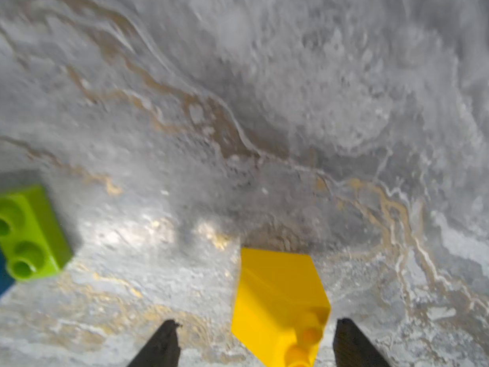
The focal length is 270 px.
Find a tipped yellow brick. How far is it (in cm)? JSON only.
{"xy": [277, 302], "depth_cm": 9.3}
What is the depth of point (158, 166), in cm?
10.1
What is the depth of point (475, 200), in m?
0.119
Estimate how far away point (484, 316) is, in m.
0.144
